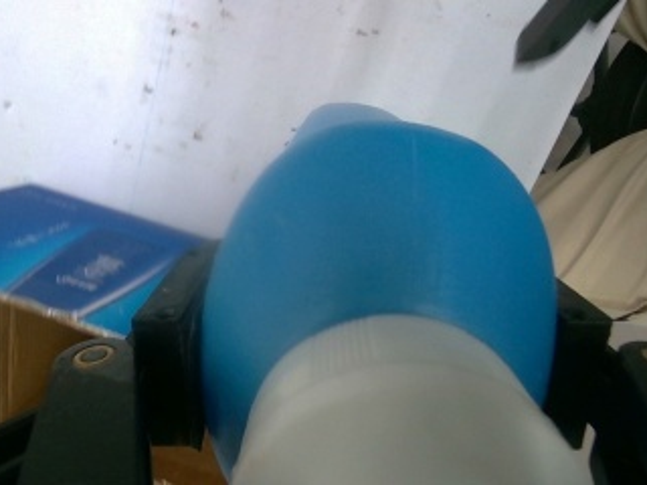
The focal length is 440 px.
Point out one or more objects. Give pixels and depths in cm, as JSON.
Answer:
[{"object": "blue shoulder", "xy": [383, 265], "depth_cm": 6.8}, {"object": "white cap", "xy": [403, 415], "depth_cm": 4.7}]

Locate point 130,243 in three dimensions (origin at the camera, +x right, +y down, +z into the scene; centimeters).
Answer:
(-14.1, 0.1, 31.3)

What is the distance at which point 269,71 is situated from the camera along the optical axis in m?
0.326

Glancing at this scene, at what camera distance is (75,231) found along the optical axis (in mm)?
295

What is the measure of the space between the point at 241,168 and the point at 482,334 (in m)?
0.300

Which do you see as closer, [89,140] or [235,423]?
[235,423]

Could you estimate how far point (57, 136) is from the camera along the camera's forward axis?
0.342m

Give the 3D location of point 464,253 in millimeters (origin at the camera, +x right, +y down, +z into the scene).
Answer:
(22, 2, 70)

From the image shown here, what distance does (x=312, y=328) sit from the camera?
66mm

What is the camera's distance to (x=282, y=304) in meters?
0.069

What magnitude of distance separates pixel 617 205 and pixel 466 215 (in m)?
0.468

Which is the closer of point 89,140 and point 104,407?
point 104,407

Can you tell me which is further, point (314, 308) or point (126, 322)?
point (126, 322)

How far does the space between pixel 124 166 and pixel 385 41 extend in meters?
0.224

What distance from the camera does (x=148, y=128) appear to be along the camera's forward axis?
338mm

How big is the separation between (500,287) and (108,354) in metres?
0.065

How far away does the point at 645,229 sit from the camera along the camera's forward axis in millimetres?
445

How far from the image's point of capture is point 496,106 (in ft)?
1.078
